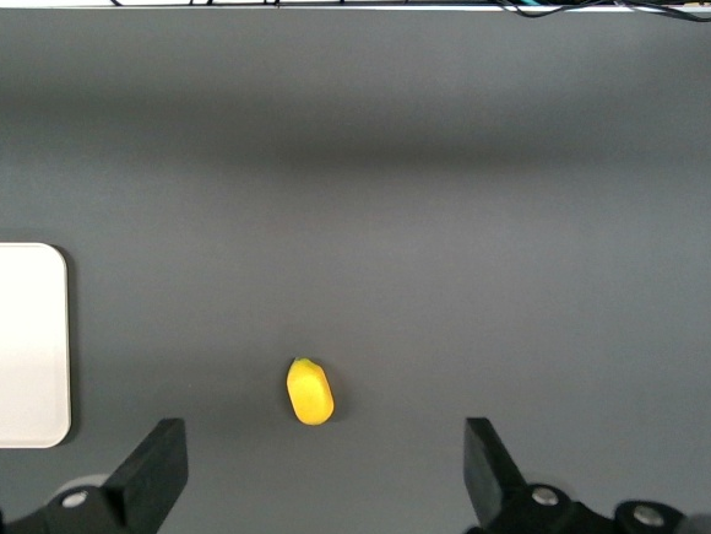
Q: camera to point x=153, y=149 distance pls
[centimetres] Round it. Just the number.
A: 59
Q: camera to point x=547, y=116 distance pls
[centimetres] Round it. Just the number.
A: 59
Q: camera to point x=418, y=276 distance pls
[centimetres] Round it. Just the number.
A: 60
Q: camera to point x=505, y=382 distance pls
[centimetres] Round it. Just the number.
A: 61
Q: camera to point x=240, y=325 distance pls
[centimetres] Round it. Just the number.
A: 60
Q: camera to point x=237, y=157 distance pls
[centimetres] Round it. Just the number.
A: 59
